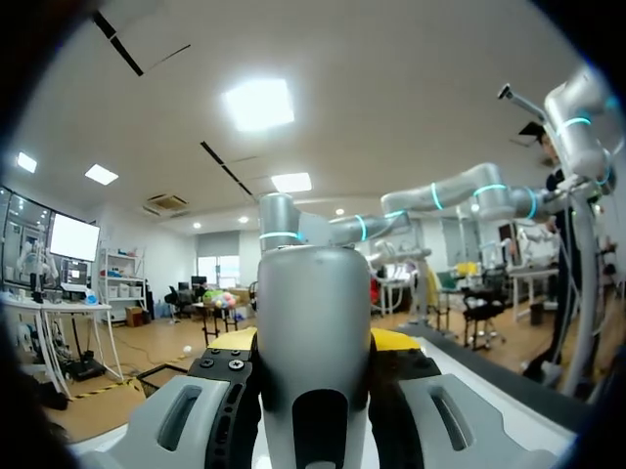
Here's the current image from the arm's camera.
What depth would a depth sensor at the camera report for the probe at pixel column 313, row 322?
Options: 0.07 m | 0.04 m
0.07 m
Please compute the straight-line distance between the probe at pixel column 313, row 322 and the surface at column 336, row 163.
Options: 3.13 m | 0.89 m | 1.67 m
3.13 m
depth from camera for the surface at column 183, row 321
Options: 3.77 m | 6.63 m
3.77 m
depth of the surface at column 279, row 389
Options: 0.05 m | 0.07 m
0.07 m
